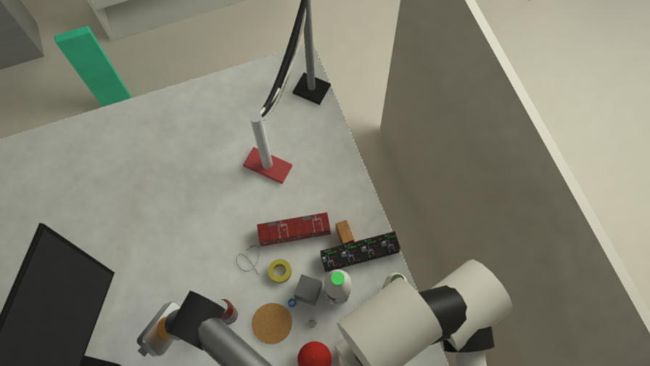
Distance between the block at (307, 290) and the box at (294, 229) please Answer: Somewhere around 0.5 ft.
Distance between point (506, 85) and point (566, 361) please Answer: Somewhere around 2.2 ft.
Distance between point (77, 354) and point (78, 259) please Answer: Somewhere around 0.8 ft.
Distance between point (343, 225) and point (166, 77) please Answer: Somewhere around 4.7 ft.
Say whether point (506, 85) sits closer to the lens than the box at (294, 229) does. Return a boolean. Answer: true
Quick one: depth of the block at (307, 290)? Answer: 4.6 ft from the camera.
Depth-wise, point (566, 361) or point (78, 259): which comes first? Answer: The closer one is point (78, 259).
